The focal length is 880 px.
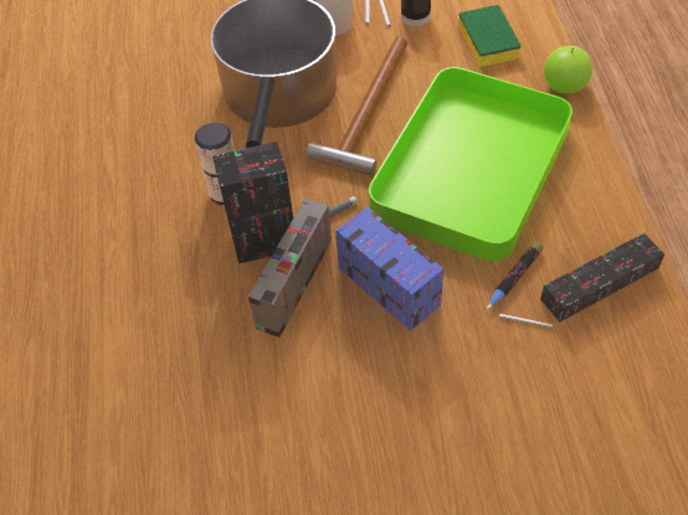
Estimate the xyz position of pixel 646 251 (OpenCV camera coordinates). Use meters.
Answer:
(0.427, -0.009, 1.243)

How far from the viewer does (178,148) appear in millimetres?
1450

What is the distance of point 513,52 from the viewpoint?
1521 mm

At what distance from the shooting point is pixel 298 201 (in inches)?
54.03

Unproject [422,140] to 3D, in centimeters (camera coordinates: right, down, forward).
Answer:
(12.7, -18.9, 143.2)

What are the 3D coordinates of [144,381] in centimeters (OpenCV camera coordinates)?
(-27.1, 16.9, 119.9)

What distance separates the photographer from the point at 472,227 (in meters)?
1.324

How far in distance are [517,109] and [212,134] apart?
51.4 centimetres

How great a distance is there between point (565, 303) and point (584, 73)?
1.437ft

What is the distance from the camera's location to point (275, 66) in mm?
1548

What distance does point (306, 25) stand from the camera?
152.2cm

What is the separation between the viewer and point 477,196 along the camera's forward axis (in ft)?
4.457

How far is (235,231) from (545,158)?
511mm

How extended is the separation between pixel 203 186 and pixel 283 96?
192 millimetres

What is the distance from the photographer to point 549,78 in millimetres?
1454

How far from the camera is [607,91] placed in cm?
246.3
